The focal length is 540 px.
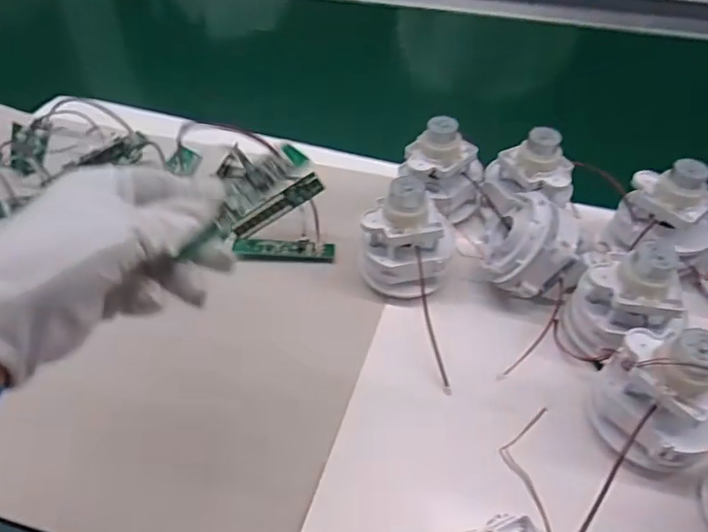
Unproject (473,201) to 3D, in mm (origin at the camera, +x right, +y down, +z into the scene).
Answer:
(103, -56, 466)

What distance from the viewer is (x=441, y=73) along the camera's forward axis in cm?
203.2

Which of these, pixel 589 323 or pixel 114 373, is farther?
pixel 589 323

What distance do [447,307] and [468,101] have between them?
1815 mm

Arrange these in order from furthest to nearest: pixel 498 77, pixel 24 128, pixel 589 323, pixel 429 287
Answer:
pixel 498 77, pixel 24 128, pixel 429 287, pixel 589 323

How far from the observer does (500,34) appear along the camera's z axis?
73.18 inches

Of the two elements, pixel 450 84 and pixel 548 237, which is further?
pixel 450 84

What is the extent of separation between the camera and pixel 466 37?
191.8 centimetres

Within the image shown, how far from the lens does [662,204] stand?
39.7 centimetres

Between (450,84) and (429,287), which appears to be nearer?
(429,287)

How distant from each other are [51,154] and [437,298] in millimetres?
410

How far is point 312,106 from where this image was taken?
171.1 centimetres

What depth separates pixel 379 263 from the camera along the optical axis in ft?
1.280

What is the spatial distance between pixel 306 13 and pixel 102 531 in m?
1.484

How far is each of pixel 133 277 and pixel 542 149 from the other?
1.024ft

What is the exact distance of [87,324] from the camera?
0.227 m

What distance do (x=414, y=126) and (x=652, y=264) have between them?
1.763m

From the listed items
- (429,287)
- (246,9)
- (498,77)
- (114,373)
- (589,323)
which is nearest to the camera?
(114,373)

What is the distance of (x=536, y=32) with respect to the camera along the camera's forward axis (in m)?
1.796

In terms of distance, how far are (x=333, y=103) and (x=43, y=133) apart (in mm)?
1289

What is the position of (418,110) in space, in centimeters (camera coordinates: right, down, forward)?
(25.2, -60.5, 211.0)

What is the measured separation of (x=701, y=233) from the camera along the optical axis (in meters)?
0.414

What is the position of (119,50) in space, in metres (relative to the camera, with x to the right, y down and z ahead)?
(-0.505, -0.463, 1.166)
